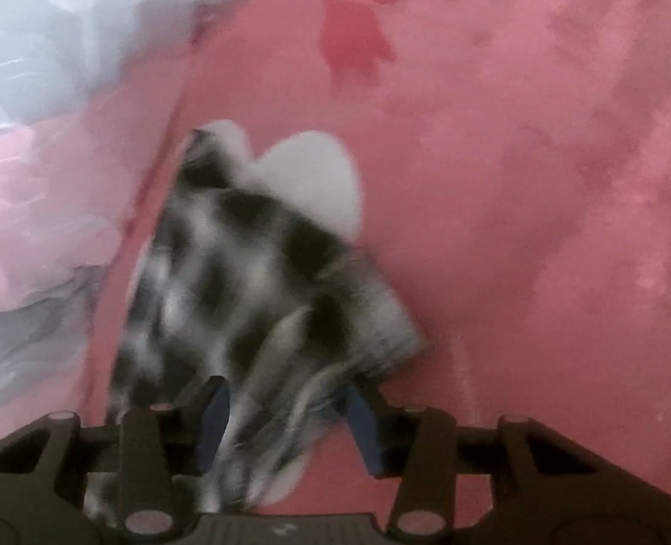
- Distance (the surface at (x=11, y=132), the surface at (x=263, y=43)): 17.7 cm.
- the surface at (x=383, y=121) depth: 19.0 cm.
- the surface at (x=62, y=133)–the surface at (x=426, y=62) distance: 23.5 cm.
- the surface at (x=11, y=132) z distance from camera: 23.7 cm.
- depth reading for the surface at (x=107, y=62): 24.9 cm.
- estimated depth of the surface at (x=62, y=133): 26.0 cm.
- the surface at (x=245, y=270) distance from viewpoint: 23.6 cm.
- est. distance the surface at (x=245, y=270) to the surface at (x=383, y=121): 10.3 cm.
